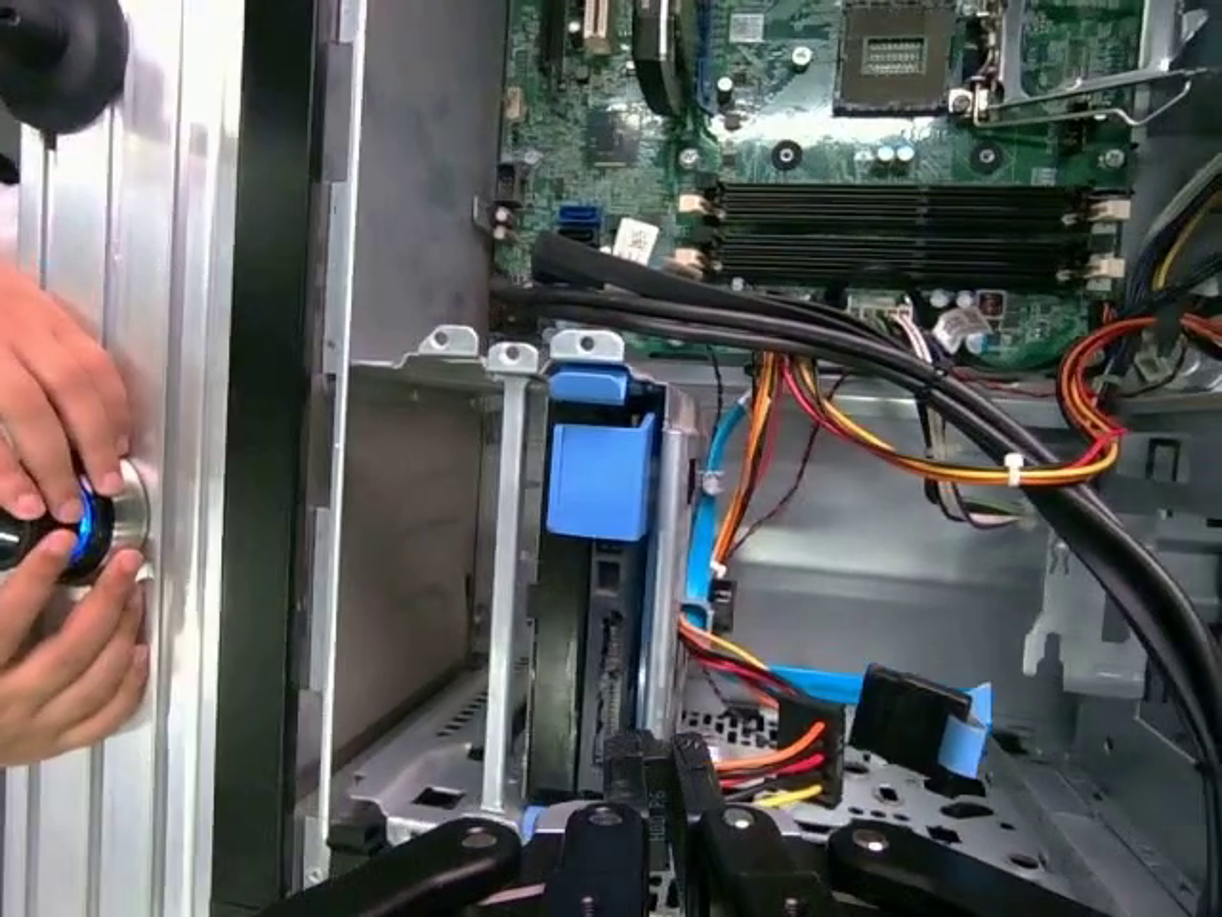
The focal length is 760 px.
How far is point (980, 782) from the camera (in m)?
0.269
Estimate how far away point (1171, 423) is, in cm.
23.8
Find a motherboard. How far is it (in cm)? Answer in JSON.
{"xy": [860, 115], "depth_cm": 29.4}
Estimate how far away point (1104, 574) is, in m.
0.201
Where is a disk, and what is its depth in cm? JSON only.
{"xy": [596, 575], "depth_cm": 18.2}
